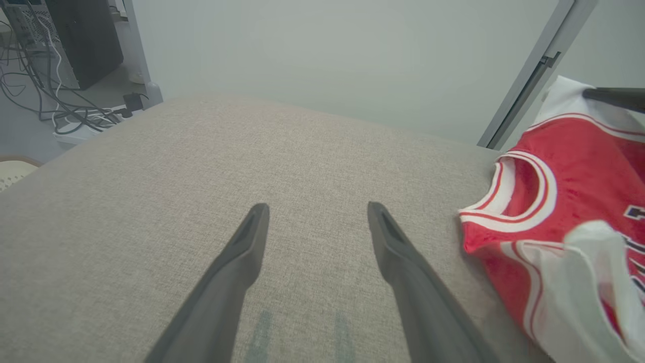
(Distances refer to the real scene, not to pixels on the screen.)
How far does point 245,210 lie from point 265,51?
0.555 meters

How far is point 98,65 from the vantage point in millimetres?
1251

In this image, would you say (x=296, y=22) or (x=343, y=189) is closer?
(x=343, y=189)

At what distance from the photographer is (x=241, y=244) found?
81mm

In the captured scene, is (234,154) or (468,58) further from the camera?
(468,58)

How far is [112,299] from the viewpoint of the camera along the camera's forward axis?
15.1 centimetres

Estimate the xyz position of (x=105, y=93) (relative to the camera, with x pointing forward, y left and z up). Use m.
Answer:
(1.164, 1.064, 0.501)

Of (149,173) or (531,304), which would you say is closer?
(531,304)

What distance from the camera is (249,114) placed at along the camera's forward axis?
0.359 m

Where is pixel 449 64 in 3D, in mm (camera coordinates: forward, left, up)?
(561, -295, 303)

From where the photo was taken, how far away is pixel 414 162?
1.005 ft

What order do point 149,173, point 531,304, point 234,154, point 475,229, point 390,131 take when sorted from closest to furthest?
point 531,304 → point 475,229 → point 149,173 → point 234,154 → point 390,131

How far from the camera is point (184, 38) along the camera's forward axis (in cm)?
62.4

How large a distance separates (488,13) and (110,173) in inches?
27.78

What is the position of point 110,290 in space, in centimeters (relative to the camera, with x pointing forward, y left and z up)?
(15.4, 13.7, -6.2)

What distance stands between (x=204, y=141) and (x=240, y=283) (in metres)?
0.256

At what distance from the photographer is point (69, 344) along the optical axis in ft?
0.434

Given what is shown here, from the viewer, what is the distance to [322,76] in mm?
629

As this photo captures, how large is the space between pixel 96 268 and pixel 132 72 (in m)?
1.708

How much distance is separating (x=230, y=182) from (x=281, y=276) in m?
0.110

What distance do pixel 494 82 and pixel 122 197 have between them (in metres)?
0.732

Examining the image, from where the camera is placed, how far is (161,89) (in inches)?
28.77

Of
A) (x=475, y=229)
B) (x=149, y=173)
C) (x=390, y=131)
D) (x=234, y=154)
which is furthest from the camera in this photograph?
(x=390, y=131)
